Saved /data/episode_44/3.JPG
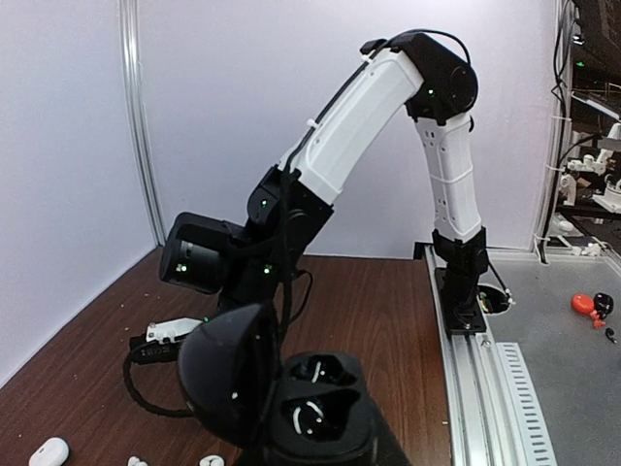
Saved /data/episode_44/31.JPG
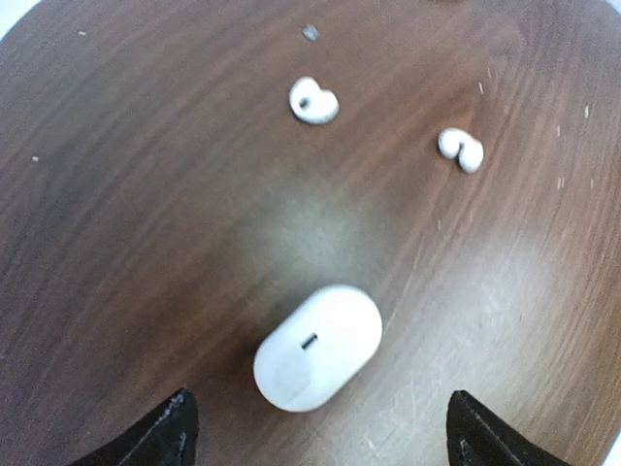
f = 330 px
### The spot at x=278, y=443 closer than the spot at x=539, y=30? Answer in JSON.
{"estimate": true}

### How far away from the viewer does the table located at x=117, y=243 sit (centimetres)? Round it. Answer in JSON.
{"estimate_cm": 16}

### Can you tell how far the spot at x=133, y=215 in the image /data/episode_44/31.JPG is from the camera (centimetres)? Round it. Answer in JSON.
{"estimate_cm": 17}

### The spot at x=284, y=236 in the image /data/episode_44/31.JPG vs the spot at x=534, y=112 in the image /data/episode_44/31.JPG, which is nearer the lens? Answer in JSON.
{"estimate": "spot at x=284, y=236 in the image /data/episode_44/31.JPG"}

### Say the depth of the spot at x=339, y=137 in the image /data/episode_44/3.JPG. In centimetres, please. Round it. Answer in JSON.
{"estimate_cm": 30}

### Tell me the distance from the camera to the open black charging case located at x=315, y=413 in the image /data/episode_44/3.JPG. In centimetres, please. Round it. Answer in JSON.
{"estimate_cm": 7}

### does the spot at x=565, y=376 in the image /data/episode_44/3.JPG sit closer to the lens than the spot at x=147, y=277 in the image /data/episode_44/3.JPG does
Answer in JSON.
{"estimate": true}

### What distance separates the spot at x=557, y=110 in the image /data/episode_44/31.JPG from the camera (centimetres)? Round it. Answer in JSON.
{"estimate_cm": 21}

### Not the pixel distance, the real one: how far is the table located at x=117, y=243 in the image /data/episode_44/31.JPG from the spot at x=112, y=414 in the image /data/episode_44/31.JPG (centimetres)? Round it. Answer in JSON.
{"estimate_cm": 10}

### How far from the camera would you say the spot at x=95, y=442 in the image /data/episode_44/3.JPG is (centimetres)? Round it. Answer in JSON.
{"estimate_cm": 30}

